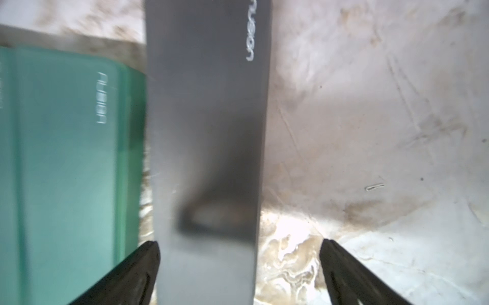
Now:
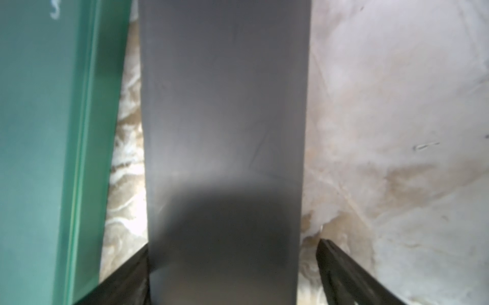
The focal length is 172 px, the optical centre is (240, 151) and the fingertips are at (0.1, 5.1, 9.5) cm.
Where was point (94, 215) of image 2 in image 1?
[132, 242]
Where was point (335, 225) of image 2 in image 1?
[307, 244]
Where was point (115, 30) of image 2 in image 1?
[139, 116]
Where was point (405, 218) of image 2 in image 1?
[360, 239]
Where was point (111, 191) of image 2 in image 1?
[141, 222]
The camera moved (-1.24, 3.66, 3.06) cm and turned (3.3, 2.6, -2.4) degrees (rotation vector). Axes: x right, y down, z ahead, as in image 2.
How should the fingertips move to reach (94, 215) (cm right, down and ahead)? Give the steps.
Match in image 1: (132, 242)
Lens distortion: small, but non-square pixels can throw off triangulation
Depth ~ 9.3 cm
Right of the camera ~ -8.0 cm
Down from the camera ~ 3.2 cm
Offset = (right, down, depth) - fingertips = (-8.0, 3.2, 9.3) - (0.1, 5.1, 9.5) = (-8.1, -1.9, -0.2) cm
Between the fingers? no
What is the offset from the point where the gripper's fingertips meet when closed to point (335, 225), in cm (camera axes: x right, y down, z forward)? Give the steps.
Match in image 1: (307, 244)
Lens distortion: small
Corrected for the turn = (307, 244) rotated by (-3.3, -2.6, 2.4) degrees = (296, 258)
Parallax in x = 296 - 335 = -39 px
Pixels from centre = 296 - 240 = 56 px
Depth = (focal length * move right - pixels from centre * move ahead) / parallax = (172 * (-1.24) - 56 * 3.06) / (-39) = (-213.28 - 171.36) / (-39) = -384.64 / (-39) = 9.9 cm
Right of the camera ~ 5.4 cm
Down from the camera ~ 4.0 cm
Offset = (right, down, depth) - fingertips = (5.4, 4.0, 9.9) - (0.1, 5.1, 9.5) = (5.3, -1.1, 0.4) cm
Between the fingers? no
